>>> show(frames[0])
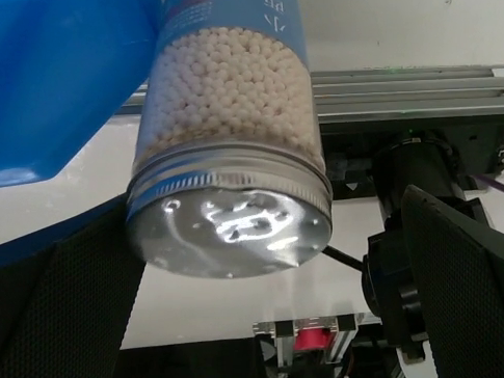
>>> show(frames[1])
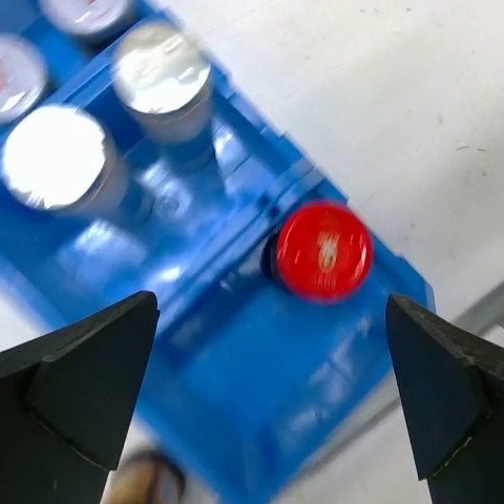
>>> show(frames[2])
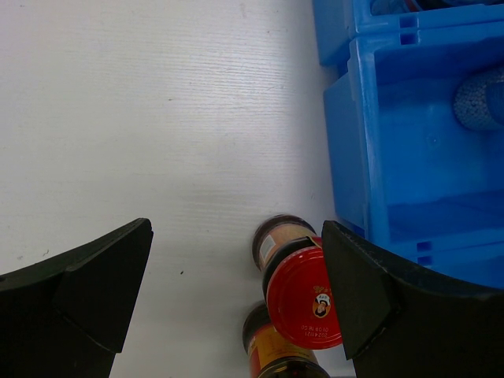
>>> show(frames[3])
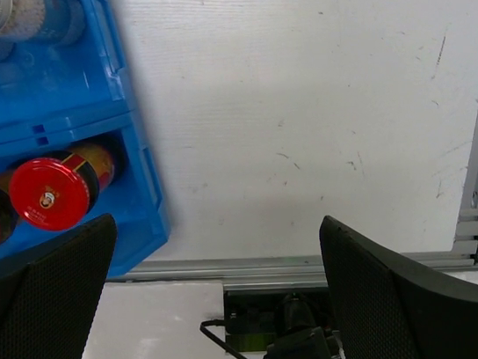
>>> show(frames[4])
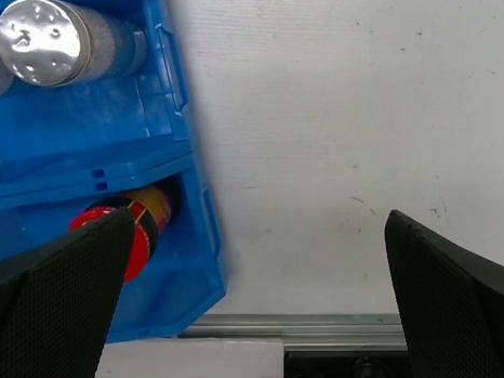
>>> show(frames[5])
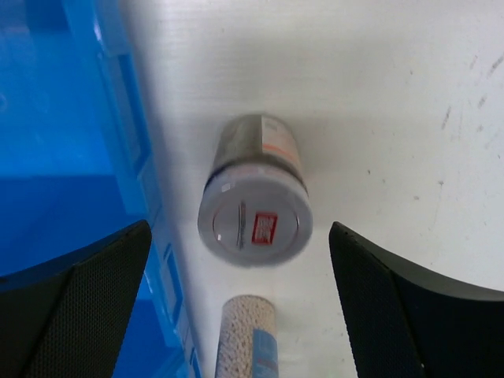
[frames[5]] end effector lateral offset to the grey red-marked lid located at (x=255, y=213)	Right 0.8cm
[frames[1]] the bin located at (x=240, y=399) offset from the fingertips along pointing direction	6.2cm
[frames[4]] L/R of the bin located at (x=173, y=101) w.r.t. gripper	Left
